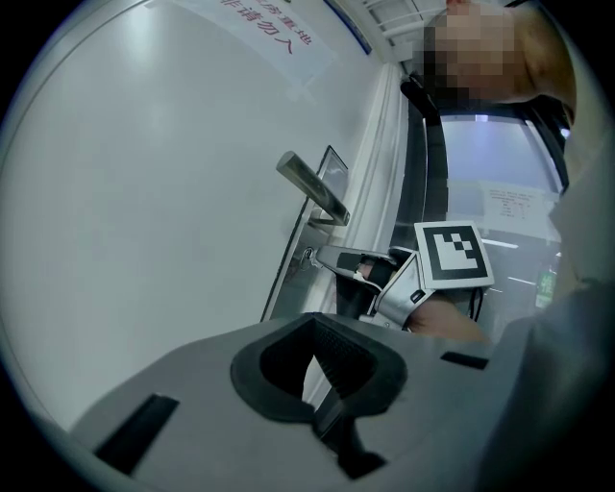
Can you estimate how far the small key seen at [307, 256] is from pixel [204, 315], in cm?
~17.0 cm

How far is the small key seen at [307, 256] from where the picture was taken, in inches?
I'd say 9.2 in.

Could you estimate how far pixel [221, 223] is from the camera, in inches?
Around 5.9 in.

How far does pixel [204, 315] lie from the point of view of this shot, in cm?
14.6 cm from the camera.

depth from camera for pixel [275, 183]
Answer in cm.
It's about 18.6 cm away.

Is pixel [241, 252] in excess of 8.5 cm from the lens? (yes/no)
Yes.

